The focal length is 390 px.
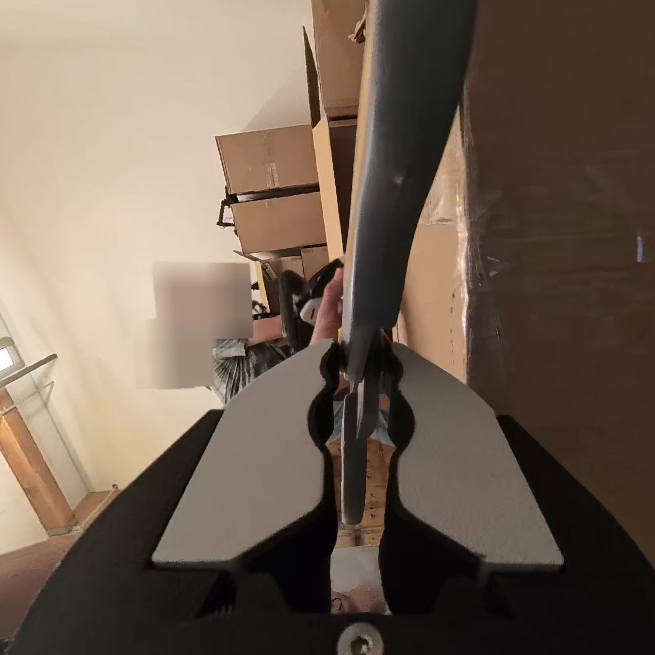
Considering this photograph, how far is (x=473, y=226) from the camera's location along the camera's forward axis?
0.256 metres

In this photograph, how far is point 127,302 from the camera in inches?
130.40

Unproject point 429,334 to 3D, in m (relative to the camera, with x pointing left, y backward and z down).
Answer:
(-0.100, -0.366, 0.009)

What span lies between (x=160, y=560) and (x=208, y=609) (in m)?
0.012

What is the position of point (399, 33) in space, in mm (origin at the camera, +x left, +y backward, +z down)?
(-11, -59, -39)

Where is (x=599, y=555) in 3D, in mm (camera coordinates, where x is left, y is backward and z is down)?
(-45, -55, 37)

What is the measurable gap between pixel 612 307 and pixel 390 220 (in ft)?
0.852

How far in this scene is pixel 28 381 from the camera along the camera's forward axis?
137.86 inches

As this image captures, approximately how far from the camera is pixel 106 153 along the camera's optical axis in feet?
9.873

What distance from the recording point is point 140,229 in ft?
10.309

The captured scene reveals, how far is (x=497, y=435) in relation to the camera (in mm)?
81

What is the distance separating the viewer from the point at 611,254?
24.9 cm

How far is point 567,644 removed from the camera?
44 millimetres

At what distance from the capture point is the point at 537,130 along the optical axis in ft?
0.787

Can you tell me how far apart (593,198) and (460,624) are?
27.8cm
